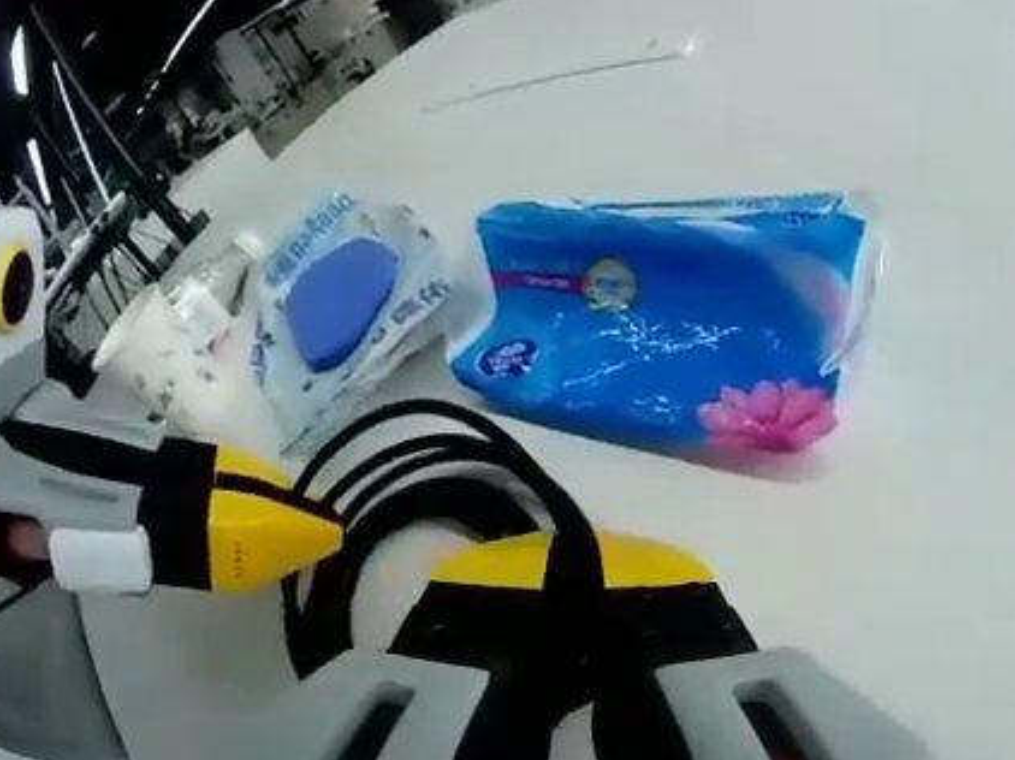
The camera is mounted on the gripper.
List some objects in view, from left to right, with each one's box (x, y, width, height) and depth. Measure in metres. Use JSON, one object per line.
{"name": "white paper cup", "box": [94, 286, 180, 166], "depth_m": 0.213}
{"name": "blue tissue pack", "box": [452, 192, 426, 260], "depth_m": 0.149}

